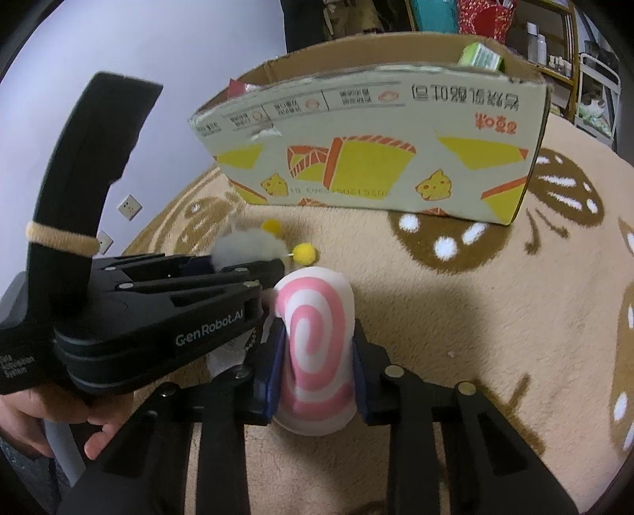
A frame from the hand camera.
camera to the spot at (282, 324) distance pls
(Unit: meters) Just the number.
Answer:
0.106
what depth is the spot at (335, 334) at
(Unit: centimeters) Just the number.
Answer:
9.8
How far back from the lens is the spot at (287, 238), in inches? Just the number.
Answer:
7.8
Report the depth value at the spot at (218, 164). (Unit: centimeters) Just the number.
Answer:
18.2
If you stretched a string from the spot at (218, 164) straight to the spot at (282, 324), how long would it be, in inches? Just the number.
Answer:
5.9
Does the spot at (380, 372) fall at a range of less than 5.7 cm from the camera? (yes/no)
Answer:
No.
